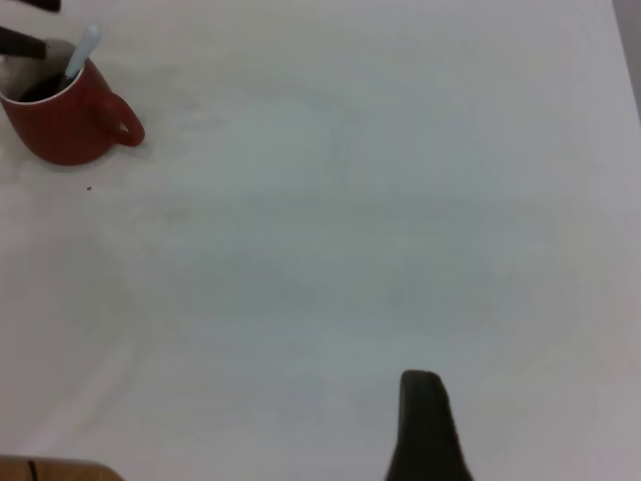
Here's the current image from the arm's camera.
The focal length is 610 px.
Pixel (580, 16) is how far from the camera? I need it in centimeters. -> 66.6
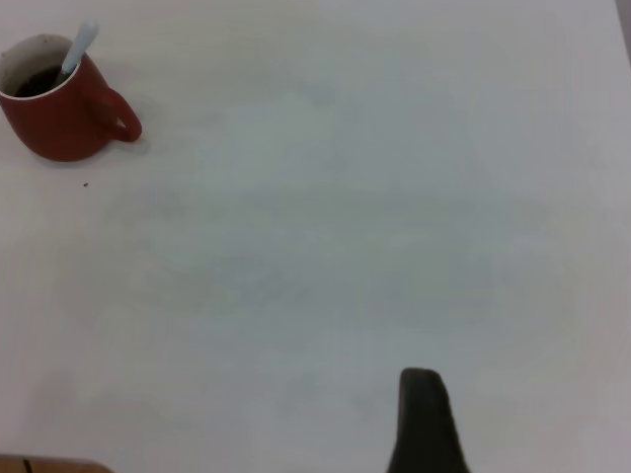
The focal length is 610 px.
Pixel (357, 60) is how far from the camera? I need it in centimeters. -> 64.3
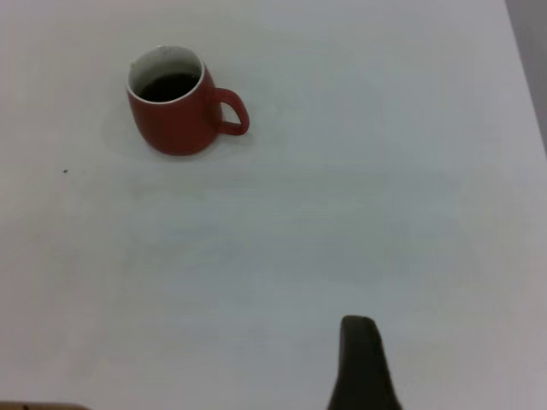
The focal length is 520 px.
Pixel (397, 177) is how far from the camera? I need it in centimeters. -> 55.5
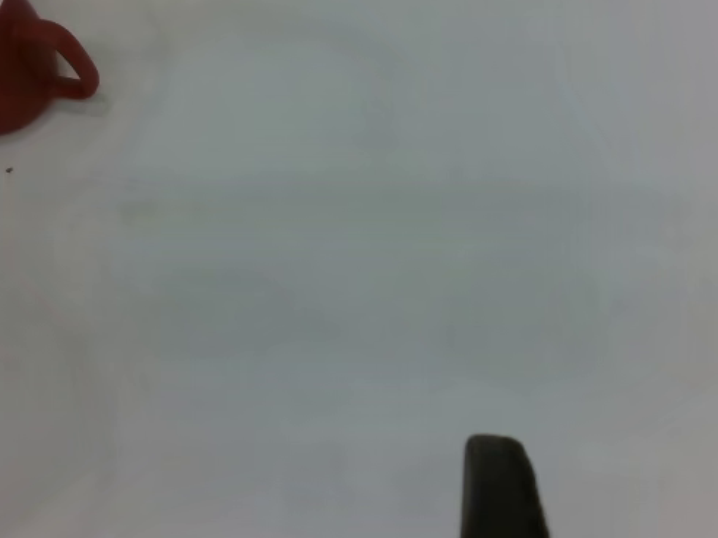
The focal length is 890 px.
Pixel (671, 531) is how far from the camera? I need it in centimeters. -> 46.4
